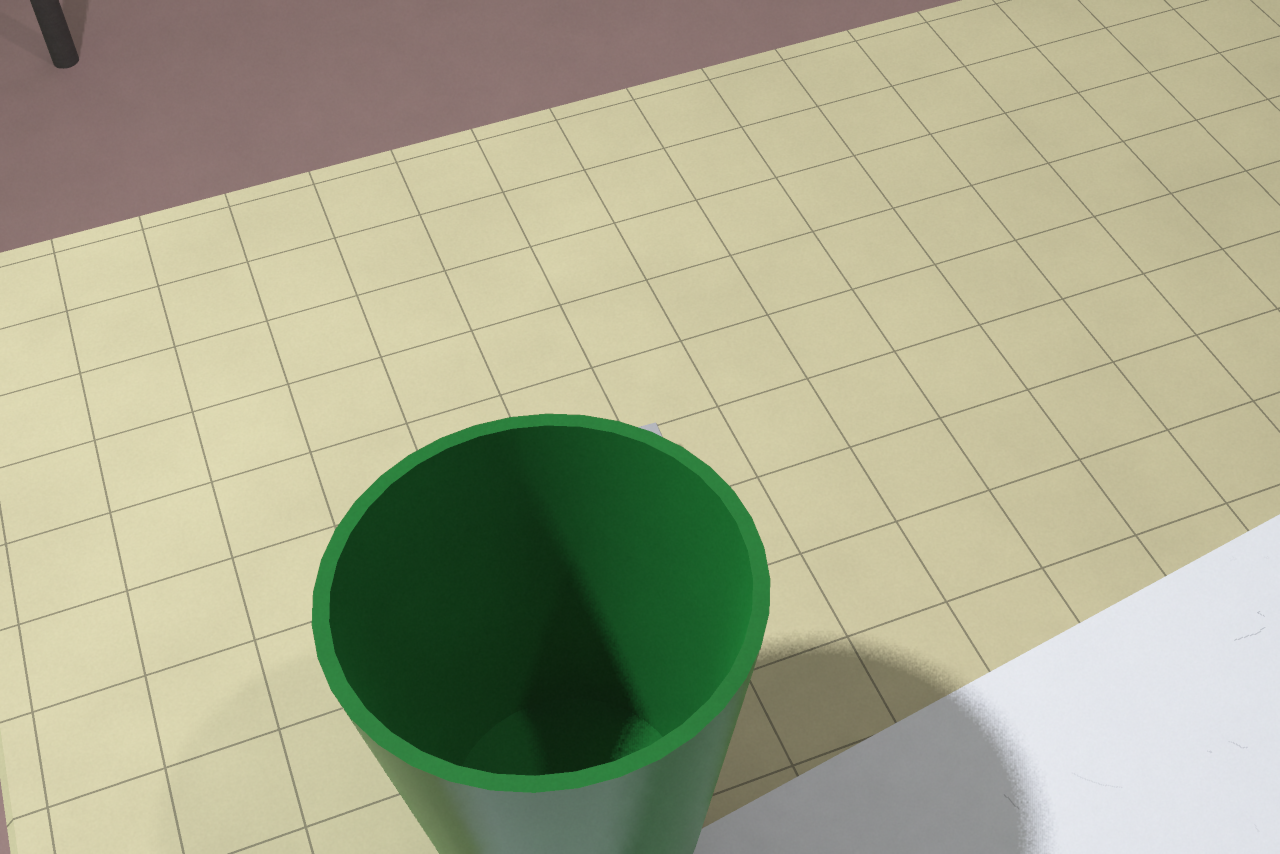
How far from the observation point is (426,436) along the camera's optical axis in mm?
414

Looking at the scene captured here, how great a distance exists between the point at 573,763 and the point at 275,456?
12.1 cm

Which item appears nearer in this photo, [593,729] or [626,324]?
[593,729]

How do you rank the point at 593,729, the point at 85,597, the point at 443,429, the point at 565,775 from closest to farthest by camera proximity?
the point at 565,775
the point at 593,729
the point at 85,597
the point at 443,429

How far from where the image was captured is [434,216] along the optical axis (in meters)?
0.468

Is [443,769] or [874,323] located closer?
[443,769]

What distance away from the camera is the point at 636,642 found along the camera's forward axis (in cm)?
33.7

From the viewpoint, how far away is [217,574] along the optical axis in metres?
0.387

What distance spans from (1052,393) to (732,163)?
0.123 metres

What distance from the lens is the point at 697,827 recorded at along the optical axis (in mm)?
314

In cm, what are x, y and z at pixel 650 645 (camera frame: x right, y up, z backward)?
(0.2, -4.5, -33.5)

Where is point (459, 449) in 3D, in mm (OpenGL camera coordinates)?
(-34, -4, -303)

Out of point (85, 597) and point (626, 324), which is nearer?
point (85, 597)

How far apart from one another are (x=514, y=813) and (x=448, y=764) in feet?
0.048

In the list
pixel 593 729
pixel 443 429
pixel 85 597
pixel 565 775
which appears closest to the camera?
pixel 565 775

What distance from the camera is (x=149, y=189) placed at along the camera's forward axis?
162.4cm

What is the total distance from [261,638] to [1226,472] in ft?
0.776

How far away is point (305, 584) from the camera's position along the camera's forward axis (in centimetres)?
38.4

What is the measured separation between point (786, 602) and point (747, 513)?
93 millimetres

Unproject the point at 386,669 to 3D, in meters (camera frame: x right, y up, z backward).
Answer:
(-0.048, -0.046, -0.306)

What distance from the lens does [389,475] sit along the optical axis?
297 millimetres

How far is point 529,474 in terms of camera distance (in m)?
0.312

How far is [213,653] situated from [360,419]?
2.97 inches
